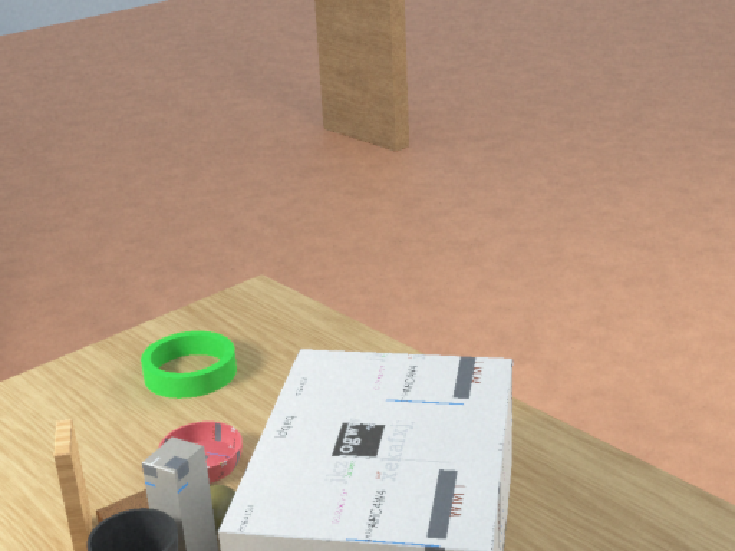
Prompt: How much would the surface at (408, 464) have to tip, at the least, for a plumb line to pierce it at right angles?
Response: 0°

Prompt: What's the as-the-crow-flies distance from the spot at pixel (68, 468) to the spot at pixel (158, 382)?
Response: 24.9 centimetres

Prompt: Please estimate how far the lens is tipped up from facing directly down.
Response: 64°

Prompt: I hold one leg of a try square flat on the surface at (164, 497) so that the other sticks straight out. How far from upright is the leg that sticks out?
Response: 90°

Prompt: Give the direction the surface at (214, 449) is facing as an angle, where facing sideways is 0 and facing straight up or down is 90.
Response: 90°

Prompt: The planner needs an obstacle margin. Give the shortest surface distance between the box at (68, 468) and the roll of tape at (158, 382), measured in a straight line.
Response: 18.8 centimetres

